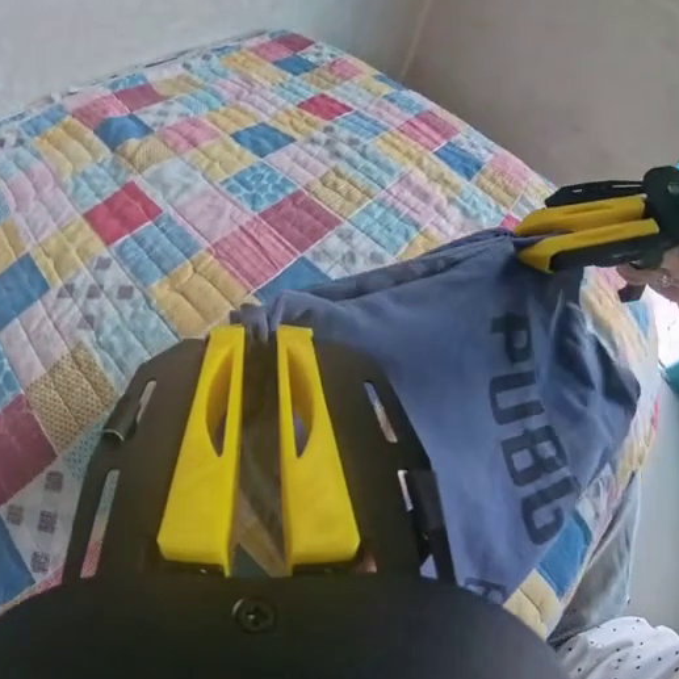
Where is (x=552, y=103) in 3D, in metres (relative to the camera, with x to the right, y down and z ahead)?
(0.821, -0.827, 1.075)

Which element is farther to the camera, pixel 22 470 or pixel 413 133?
pixel 413 133

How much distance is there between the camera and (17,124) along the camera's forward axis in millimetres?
357

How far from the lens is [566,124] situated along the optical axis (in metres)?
1.095

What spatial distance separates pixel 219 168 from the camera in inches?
16.27

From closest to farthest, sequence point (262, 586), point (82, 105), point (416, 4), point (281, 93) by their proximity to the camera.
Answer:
1. point (262, 586)
2. point (82, 105)
3. point (281, 93)
4. point (416, 4)

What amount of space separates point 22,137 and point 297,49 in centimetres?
56.7

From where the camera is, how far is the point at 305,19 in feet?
2.387

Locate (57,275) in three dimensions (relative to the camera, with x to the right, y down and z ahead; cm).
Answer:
(-28.3, -6.4, 29.4)

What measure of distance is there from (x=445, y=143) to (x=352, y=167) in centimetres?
20.8

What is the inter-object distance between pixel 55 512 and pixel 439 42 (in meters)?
1.721

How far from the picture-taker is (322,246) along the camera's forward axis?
39.2cm

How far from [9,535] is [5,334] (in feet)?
0.624

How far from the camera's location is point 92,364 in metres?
0.270

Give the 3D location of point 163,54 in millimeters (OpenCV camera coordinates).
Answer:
(-317, -558, 523)

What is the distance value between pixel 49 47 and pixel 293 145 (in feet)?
1.466

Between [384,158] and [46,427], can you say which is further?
[384,158]

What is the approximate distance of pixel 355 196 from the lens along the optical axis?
44.5 centimetres

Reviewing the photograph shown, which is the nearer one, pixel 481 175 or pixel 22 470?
pixel 22 470

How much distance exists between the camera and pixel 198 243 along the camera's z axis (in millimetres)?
353

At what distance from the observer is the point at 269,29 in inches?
26.58

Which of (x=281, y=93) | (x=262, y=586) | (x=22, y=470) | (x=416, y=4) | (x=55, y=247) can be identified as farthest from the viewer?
(x=416, y=4)

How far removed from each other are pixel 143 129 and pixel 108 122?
61 mm
